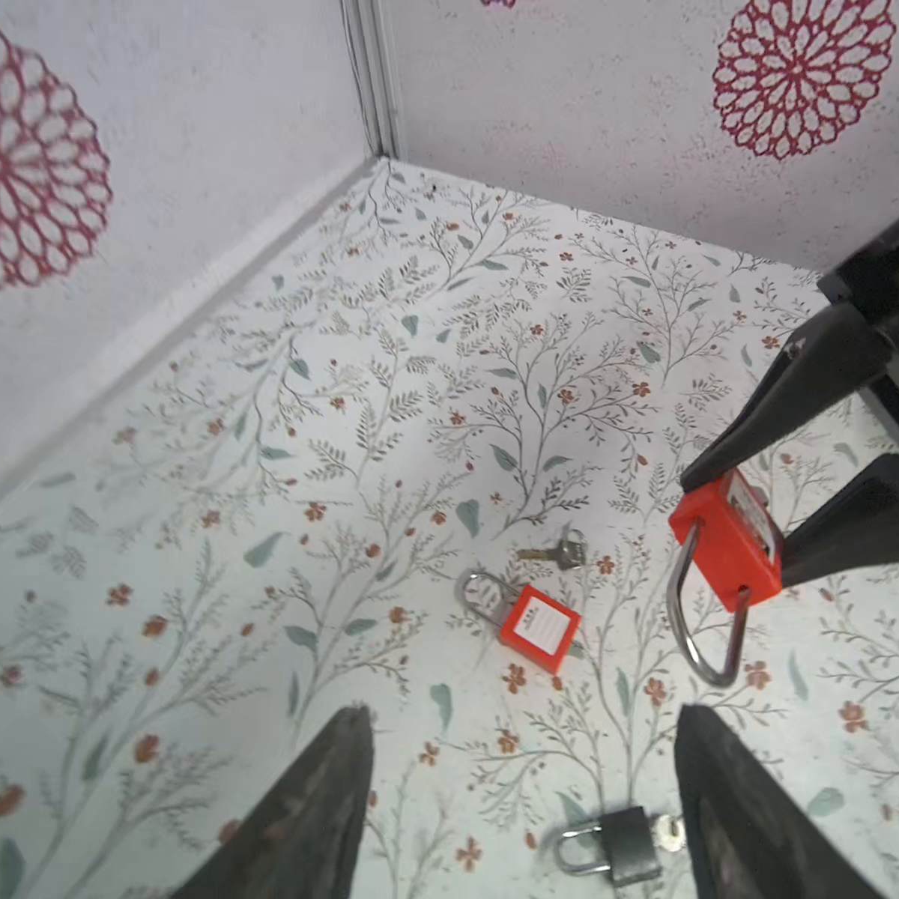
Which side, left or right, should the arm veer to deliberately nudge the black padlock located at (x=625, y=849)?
right
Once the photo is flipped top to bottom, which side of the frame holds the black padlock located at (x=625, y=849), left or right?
right
